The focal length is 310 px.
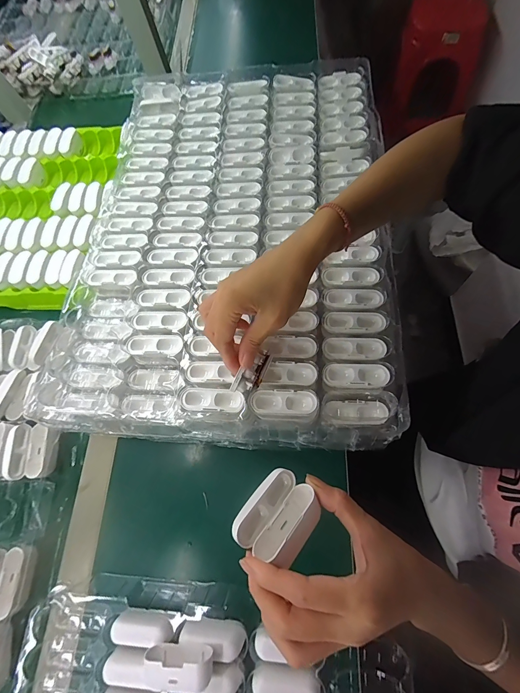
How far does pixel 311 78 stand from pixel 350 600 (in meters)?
0.678

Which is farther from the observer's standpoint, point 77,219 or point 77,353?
point 77,219

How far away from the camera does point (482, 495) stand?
292 mm

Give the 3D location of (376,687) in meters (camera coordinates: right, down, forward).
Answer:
(0.112, 0.324, 0.282)

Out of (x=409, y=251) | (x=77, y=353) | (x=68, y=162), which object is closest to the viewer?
(x=77, y=353)

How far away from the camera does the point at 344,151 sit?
447mm

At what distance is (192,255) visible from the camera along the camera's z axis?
0.404 m

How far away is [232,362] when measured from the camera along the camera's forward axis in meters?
0.290

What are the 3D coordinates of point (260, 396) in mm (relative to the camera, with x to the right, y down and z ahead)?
(2, 52, 318)

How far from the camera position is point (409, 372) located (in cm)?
110.9

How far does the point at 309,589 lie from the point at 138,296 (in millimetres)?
341

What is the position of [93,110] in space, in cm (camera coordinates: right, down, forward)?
(-38.8, -55.5, 74.7)

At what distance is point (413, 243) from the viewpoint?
1105 millimetres

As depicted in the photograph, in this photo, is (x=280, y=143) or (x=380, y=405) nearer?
(x=380, y=405)

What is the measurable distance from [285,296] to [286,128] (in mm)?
368

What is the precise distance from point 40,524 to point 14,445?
0.103 meters

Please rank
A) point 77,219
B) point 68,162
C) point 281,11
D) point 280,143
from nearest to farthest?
point 280,143 < point 77,219 < point 68,162 < point 281,11

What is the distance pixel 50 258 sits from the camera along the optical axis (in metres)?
0.514

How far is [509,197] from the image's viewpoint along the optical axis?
242 mm

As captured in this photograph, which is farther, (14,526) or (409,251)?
(409,251)

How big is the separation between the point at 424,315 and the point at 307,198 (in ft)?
3.047

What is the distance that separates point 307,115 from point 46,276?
0.481 metres

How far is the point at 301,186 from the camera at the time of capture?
16.99 inches
